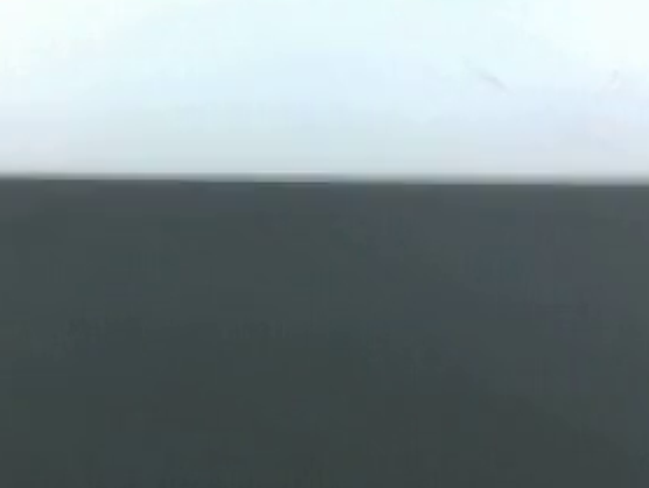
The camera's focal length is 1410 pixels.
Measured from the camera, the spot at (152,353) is fifty-two centimetres away.
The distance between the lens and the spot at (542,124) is sixty-one centimetres.
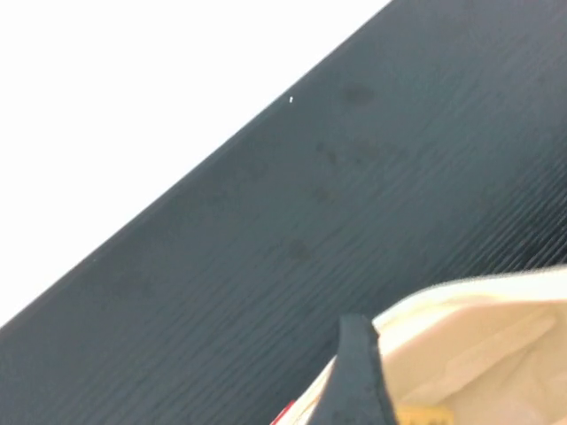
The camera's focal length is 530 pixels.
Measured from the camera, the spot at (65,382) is thirty-two centimetres away.
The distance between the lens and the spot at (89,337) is thirty-three centimetres.
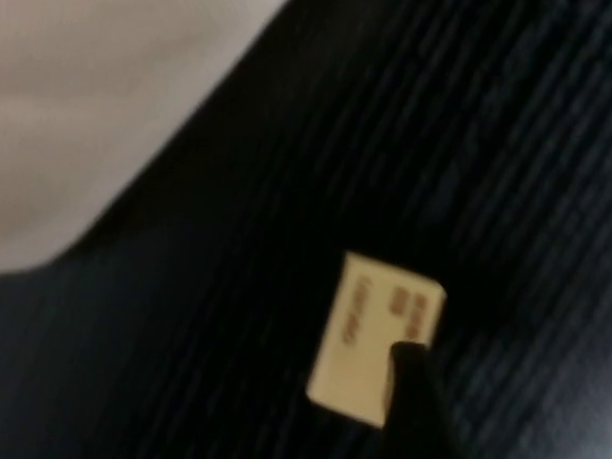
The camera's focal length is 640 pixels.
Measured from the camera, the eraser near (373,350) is fifteen centimetres away.
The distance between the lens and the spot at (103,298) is fifteen centimetres.
